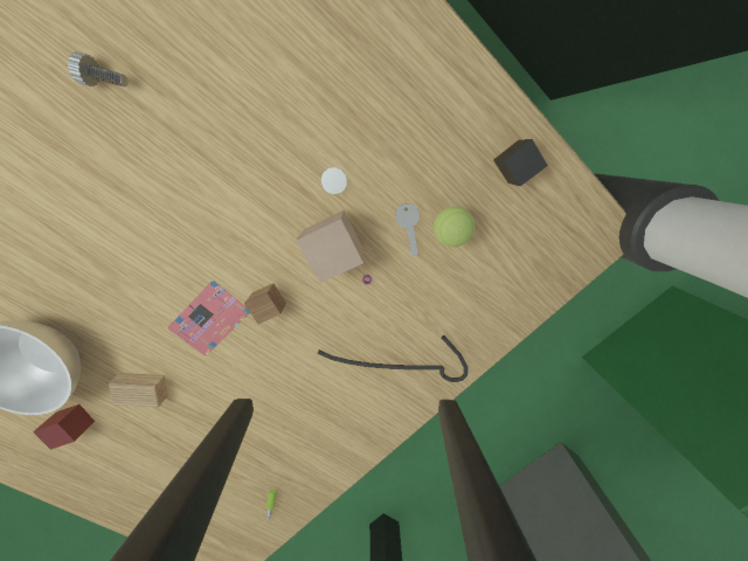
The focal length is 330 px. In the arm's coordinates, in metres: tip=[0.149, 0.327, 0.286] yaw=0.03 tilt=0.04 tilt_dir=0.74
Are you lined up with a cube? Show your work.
Cube: at (331, 247)
Where the gripper would land: (358, 231)
Offset right in the image ≈ -0.025 m
Offset up in the image ≈ -0.003 m
Image right, in the arm's axes = (cos(yaw), sin(yaw)) = (cos(0.03), sin(0.03)) = (1.000, 0.030)
Image up, in the arm's axes = (-sin(yaw), cos(yaw)) = (-0.030, 1.000)
Move = offset right · image right + offset up · image up = -0.025 · (1.000, 0.030) + (-0.003) · (-0.030, 1.000) = (-0.025, -0.004) m
Goal = tip + move = (0.149, 0.327) + (-0.025, -0.004) = (0.124, 0.323) m
Length of the move = √((-0.025)² + (-0.004)²) = 0.025 m
Lined up (within 0.02 m)? 0.025 ≥ 0.02, so no
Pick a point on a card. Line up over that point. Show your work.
Card: at (209, 318)
Where the gripper would land: (358, 231)
Offset right in the image ≈ -0.172 m
Offset up in the image ≈ -0.099 m
Image right, in the arm's axes = (cos(yaw), sin(yaw)) = (cos(0.03), sin(0.03)) = (1.000, 0.030)
Image up, in the arm's axes = (-sin(yaw), cos(yaw)) = (-0.030, 1.000)
Move = offset right · image right + offset up · image up = -0.172 · (1.000, 0.030) + (-0.099) · (-0.030, 1.000) = (-0.169, -0.104) m
Goal = tip + move = (0.149, 0.327) + (-0.169, -0.104) = (-0.020, 0.223) m
Length of the move = √((-0.169)² + (-0.104)²) = 0.198 m
Already lined up (within 0.02 m)? 0.198 ≥ 0.02, so no
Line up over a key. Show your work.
Key: at (408, 222)
Where the gripper would land: (358, 231)
Offset right in the image ≈ 0.051 m
Offset up in the image ≈ 0.010 m
Image right, in the arm's axes = (cos(yaw), sin(yaw)) = (cos(0.03), sin(0.03)) = (1.000, 0.030)
Image up, in the arm's axes = (-sin(yaw), cos(yaw)) = (-0.030, 1.000)
Move = offset right · image right + offset up · image up = 0.051 · (1.000, 0.030) + 0.010 · (-0.030, 1.000) = (0.051, 0.012) m
Goal = tip + move = (0.149, 0.327) + (0.051, 0.012) = (0.200, 0.339) m
Length of the move = √(0.051² + 0.012²) = 0.052 m
Already lined up (within 0.02 m)? 0.052 ≥ 0.02, so no
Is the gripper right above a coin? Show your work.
Coin: at (333, 180)
Where the gripper would land: (358, 231)
Offset right in the image ≈ -0.023 m
Offset up in the image ≈ 0.052 m
Image right, in the arm's axes = (cos(yaw), sin(yaw)) = (cos(0.03), sin(0.03)) = (1.000, 0.030)
Image up, in the arm's axes = (-sin(yaw), cos(yaw)) = (-0.030, 1.000)
Move = offset right · image right + offset up · image up = -0.023 · (1.000, 0.030) + 0.052 · (-0.030, 1.000) = (-0.025, 0.051) m
Goal = tip + move = (0.149, 0.327) + (-0.025, 0.051) = (0.124, 0.378) m
Length of the move = √((-0.025)² + 0.051²) = 0.057 m
Lined up (within 0.02 m)? 0.057 ≥ 0.02, so no
